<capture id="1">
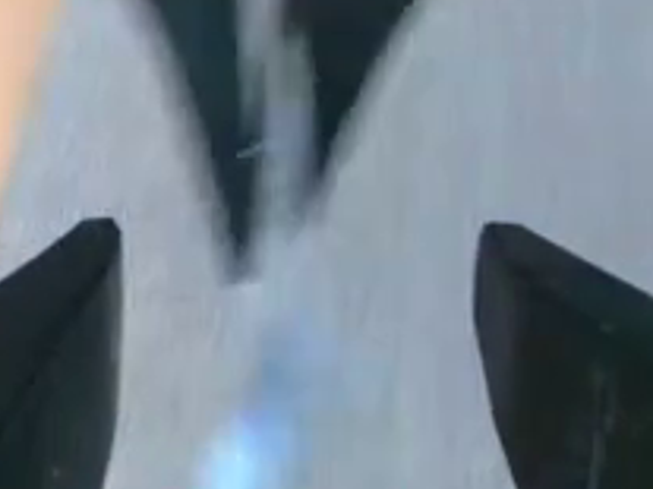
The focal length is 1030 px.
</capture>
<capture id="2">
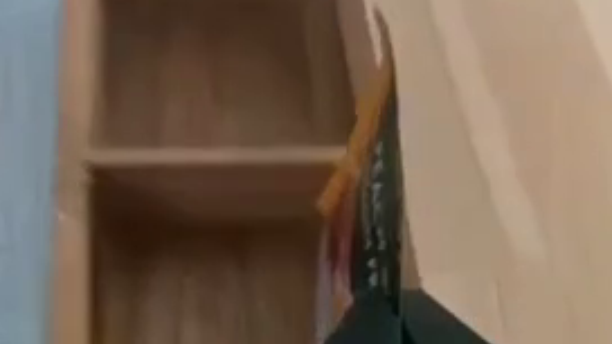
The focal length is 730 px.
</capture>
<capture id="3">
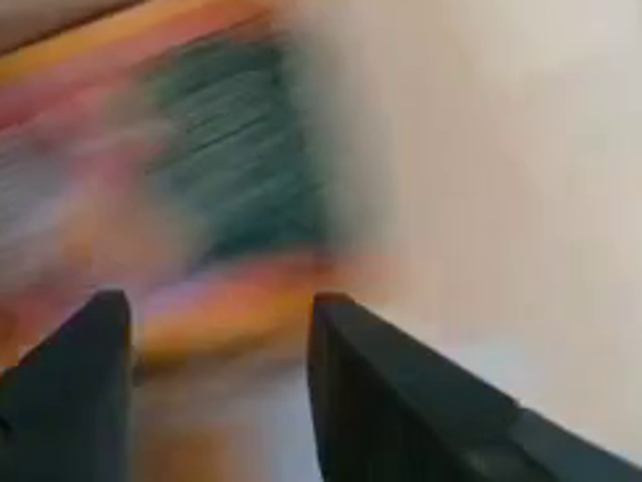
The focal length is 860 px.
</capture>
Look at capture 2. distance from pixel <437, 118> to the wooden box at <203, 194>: 9.8 centimetres
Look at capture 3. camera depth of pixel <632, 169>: 27.3 centimetres
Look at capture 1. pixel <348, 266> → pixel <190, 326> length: 4.5 centimetres
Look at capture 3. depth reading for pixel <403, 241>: 23.5 centimetres
